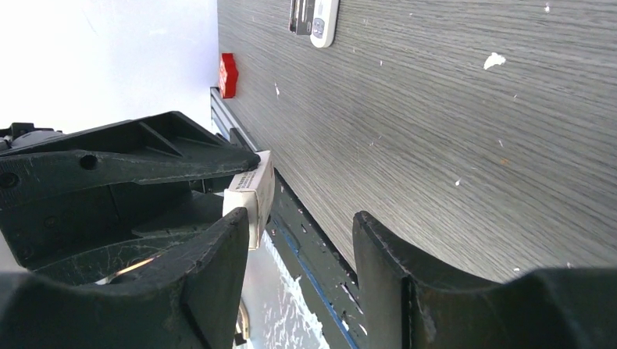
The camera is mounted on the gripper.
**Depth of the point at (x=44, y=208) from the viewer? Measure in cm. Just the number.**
16.9

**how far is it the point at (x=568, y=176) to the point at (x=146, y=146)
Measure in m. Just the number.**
0.207

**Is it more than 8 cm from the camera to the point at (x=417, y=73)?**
yes

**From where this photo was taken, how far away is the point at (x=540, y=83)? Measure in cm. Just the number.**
13.5

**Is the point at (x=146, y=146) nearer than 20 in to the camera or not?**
yes

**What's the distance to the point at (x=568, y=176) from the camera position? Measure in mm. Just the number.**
130

